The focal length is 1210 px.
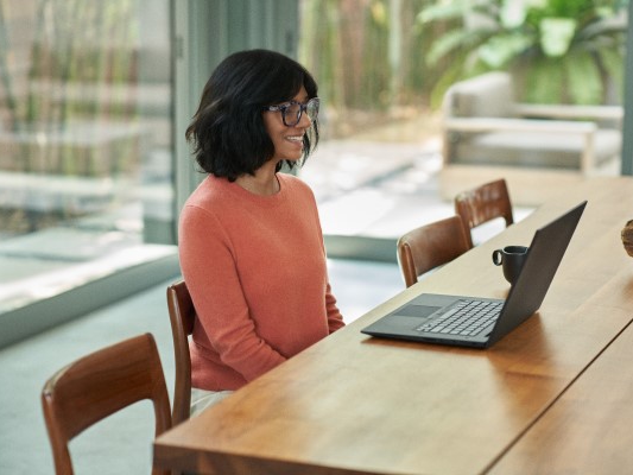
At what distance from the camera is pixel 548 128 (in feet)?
20.5

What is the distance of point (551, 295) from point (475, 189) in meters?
1.15

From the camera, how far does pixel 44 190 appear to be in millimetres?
5168

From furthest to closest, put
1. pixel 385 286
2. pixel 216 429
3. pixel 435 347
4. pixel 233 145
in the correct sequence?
pixel 385 286, pixel 233 145, pixel 435 347, pixel 216 429

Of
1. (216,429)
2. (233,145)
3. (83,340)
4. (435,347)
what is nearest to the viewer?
(216,429)

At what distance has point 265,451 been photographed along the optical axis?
5.52 ft

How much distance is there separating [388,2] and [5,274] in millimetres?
2653

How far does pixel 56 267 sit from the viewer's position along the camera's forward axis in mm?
5281

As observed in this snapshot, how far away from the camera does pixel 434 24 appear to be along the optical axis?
636 cm

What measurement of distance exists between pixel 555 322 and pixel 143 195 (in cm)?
380

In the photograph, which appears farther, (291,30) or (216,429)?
(291,30)

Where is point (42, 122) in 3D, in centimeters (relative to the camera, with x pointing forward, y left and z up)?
(511, 116, 48)

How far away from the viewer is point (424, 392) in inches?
76.4

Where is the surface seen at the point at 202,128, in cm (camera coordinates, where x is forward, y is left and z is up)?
(264, 25, 24)

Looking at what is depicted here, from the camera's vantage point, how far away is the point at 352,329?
2.33 metres

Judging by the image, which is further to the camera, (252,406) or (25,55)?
(25,55)

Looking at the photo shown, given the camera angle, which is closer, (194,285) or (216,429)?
(216,429)

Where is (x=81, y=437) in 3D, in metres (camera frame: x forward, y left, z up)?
(3.76, 0.73, -0.62)

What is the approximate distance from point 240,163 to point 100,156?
3081mm

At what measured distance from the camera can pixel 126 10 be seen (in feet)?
18.8

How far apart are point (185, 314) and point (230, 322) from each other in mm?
99

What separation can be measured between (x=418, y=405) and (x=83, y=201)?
381 centimetres

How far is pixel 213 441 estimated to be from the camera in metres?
1.72
